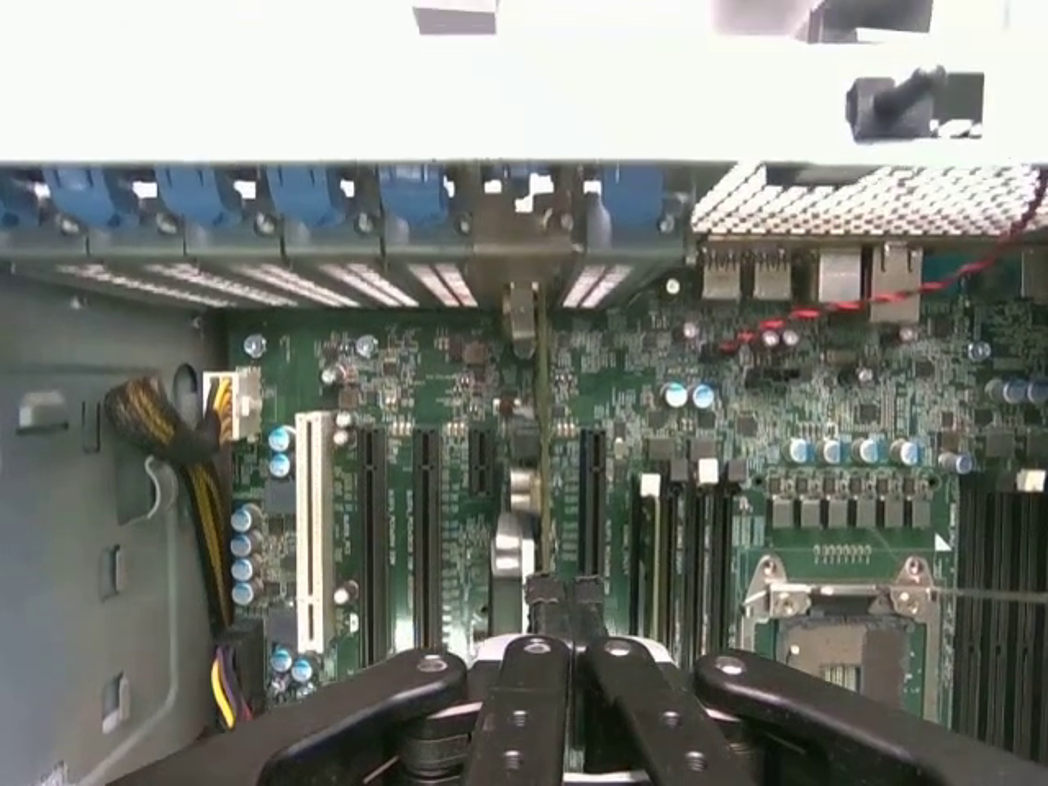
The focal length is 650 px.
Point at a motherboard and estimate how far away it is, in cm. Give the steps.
Pixel: (758, 492)
Edges: (233, 468), (963, 491)
Apparent size = √((963 − 233)² + (491 − 468)²) = 730 px
Actual size ≈ 27.5 cm
Depth = focal length × actual size ÷ apparent size = 650 × 27.5 ÷ 730 = 24.5 cm
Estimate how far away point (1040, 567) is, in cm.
24.1
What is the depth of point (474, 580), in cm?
24.2
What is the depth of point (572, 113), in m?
0.089
